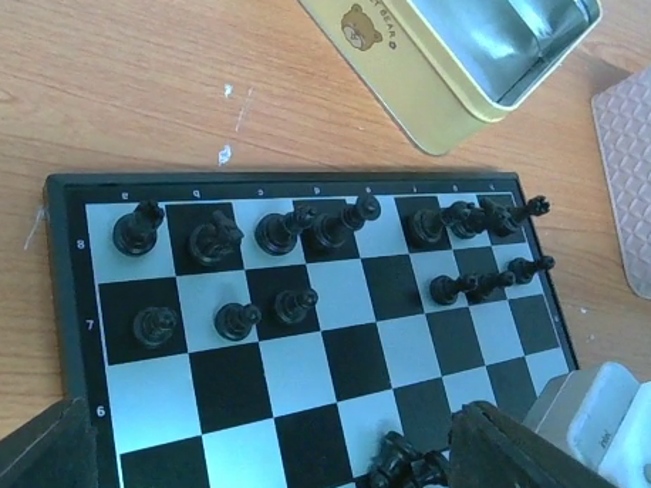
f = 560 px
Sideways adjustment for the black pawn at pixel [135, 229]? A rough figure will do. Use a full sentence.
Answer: With respect to the gripper tips, the lateral displacement of the black pawn at pixel [135, 229] is 5 centimetres to the left.
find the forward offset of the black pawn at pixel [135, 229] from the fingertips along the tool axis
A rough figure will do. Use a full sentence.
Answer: The black pawn at pixel [135, 229] lies ahead of the gripper tips, along the gripper axis, by 12 centimetres.
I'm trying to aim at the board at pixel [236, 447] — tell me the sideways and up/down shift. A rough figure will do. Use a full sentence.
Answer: To line the gripper up with the board at pixel [236, 447], it should move 1 centimetre to the left and 10 centimetres down.
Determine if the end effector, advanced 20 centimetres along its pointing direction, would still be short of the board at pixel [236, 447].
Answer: nope
